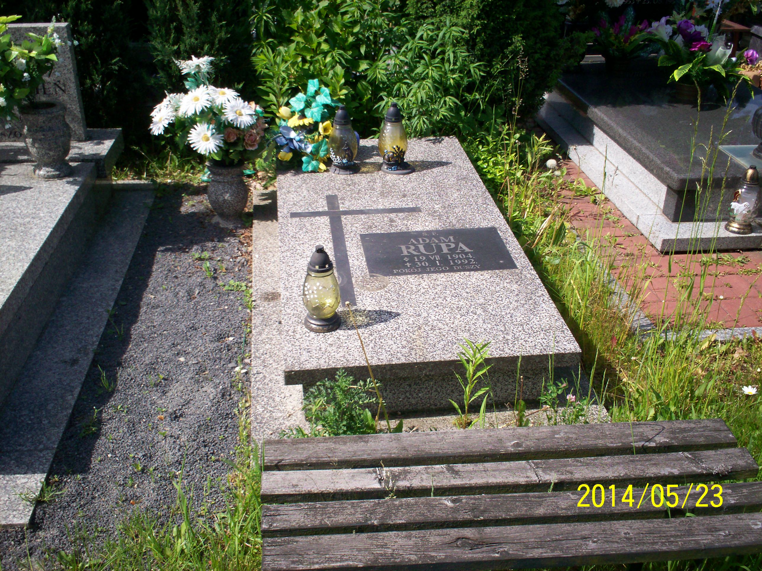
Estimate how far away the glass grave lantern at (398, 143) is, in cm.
316.8
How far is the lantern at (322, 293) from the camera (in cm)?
221.7
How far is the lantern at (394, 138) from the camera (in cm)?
316.8
